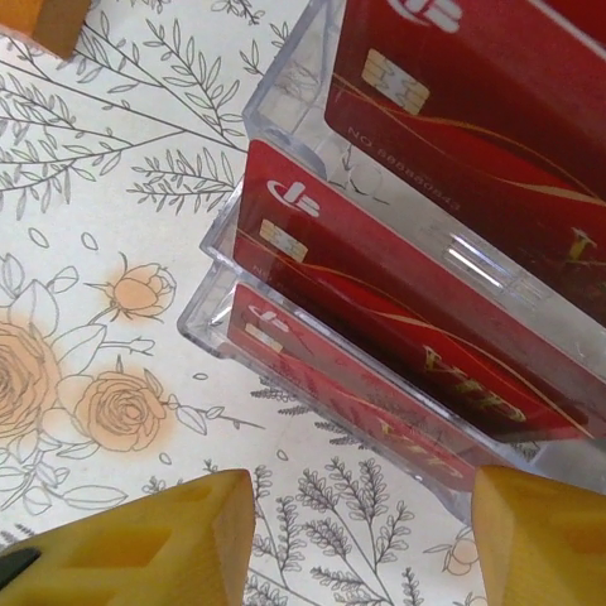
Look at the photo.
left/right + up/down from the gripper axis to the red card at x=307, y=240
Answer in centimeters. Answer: left 1.1 cm; up 4.2 cm
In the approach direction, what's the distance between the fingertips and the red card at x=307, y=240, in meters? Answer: around 0.022 m
